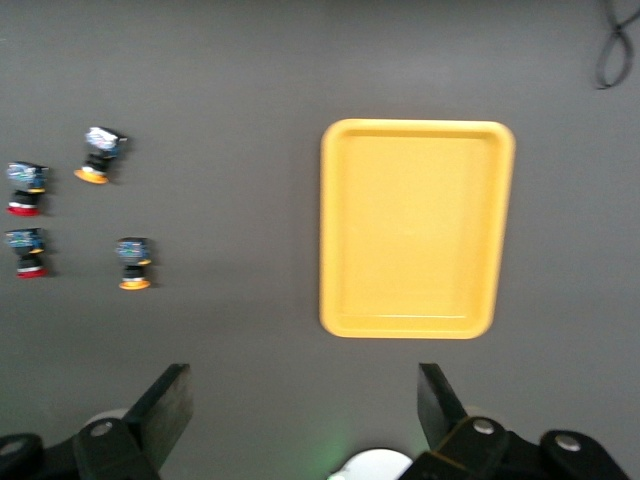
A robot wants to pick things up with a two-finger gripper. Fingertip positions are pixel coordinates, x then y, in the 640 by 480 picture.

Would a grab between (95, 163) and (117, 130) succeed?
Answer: No

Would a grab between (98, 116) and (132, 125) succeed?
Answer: No

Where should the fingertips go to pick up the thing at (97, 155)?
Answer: [[91, 123], [129, 152]]

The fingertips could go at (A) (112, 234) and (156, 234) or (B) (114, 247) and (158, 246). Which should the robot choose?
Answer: B

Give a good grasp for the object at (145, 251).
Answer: [[117, 256], [159, 267]]

